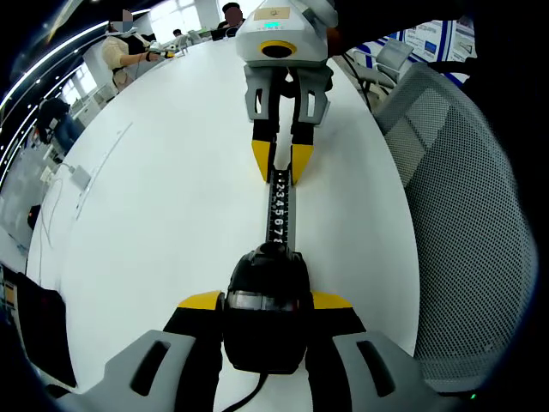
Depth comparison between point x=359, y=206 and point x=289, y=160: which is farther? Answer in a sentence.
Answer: It's point x=289, y=160.
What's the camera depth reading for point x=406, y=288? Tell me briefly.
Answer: Close to 147 millimeters.
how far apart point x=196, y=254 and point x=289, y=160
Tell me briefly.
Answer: Roughly 162 millimeters.
